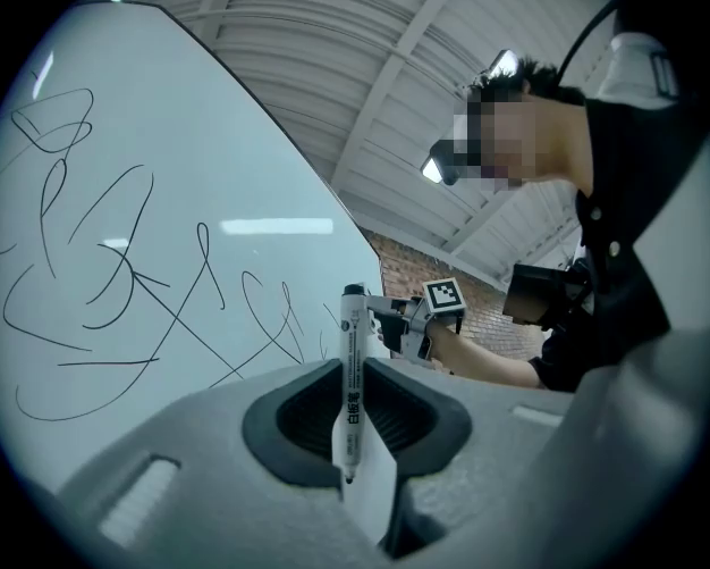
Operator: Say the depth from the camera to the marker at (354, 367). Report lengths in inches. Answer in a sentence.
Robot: The estimated depth of the marker at (354, 367) from the camera is 4 inches.
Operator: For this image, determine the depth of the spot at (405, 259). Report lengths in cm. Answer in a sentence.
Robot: The z-distance from the camera to the spot at (405, 259) is 163 centimetres.
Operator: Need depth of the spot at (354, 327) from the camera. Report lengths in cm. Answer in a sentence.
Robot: From where the picture was taken, the spot at (354, 327) is about 10 centimetres away.
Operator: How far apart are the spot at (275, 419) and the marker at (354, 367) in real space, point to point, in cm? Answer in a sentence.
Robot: The vector from the spot at (275, 419) to the marker at (354, 367) has a length of 6 centimetres.
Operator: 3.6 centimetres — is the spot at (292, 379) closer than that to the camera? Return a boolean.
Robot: False
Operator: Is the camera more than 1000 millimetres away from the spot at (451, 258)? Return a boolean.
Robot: True
